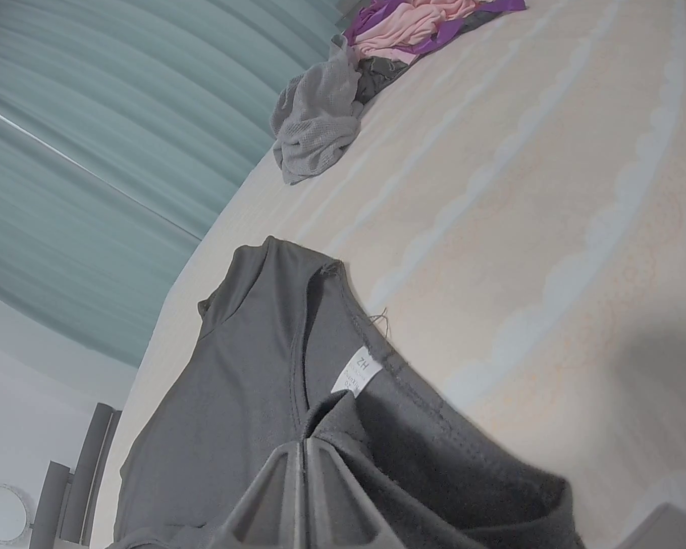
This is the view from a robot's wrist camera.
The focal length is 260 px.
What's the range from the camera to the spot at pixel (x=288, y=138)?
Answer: approx. 329 millimetres
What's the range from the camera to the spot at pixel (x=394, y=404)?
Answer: approx. 106 millimetres
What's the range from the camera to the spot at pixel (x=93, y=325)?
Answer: approx. 1618 millimetres
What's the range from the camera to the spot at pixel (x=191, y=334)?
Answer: approx. 434 millimetres
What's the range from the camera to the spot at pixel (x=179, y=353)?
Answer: approx. 436 millimetres
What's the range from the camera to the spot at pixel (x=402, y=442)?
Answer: approx. 93 millimetres
